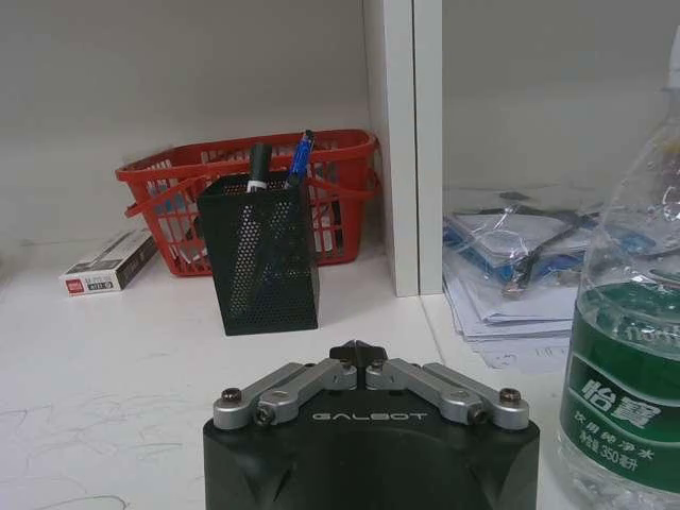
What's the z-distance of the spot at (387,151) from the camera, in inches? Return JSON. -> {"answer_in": 13.0}
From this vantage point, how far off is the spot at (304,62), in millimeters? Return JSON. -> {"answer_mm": 496}
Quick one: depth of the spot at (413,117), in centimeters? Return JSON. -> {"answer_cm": 29.4}
